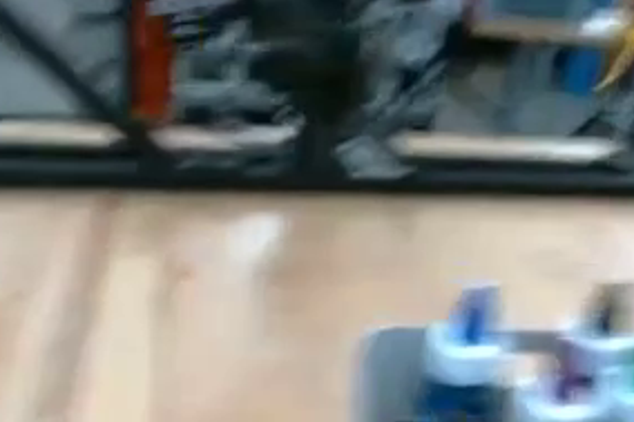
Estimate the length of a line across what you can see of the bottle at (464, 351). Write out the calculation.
Physical size ≈ 3.3 cm
Opposite edges: (426, 348), (506, 356)
Size in pixels = √((506 - 426)² + (356 - 348)²) = 80 px
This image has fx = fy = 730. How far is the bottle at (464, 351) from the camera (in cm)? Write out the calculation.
Depth = focal length × physical size / size in pixels = 730 × 3.3 / 80 = 30.1 cm
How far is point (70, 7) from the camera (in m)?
2.386
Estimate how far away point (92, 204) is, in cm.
60.0
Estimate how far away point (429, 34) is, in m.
2.103
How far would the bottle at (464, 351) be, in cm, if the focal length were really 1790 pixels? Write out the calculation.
Depth = focal length × physical size / size in pixels = 1790 × 3.3 / 80 = 73.8 cm
